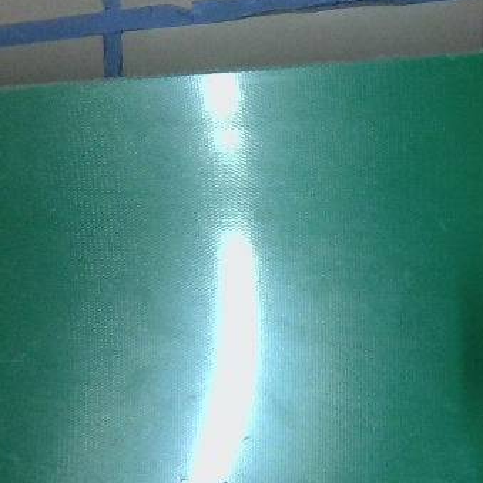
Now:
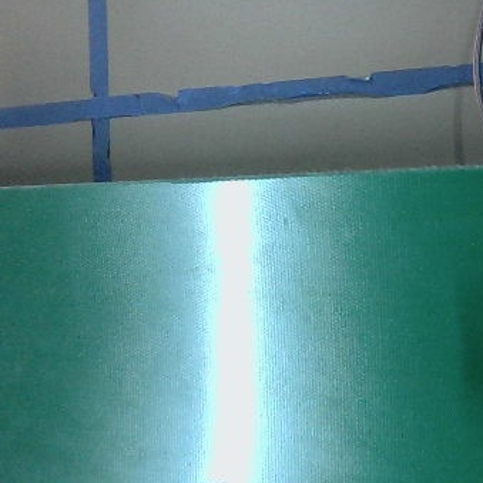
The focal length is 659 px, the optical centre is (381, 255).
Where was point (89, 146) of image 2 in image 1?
[100, 61]
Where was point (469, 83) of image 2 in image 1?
out of view
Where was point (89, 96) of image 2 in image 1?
[100, 9]
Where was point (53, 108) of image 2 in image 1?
[63, 23]
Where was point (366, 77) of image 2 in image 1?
out of view
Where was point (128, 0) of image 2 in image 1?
out of view
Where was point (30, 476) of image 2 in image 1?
[39, 386]
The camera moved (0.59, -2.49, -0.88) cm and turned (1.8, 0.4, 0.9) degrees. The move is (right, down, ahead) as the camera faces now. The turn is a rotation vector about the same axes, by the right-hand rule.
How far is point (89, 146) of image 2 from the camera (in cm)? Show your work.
Same point in image 1: (100, 61)
Lens distortion: small
Without the rotation = (100, 61) rotated by (-1.8, -0.4, -0.9) degrees = (94, 87)
Shift in y = 87 - 146 = -59 px
Pixels from centre = 87 - 255 = -168 px
Depth = (focal length × move down - pixels from centre × move ahead) / shift = (659 × (-2.49) - (-168) × (-0.88)) / (-59) = (-1640.91 - 147.84) / (-59) = -1788.75 / (-59) = 30.3 cm
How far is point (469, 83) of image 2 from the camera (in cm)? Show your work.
Same point in image 1: out of view, so can't triangulate
Depth ≈ 25.3 cm
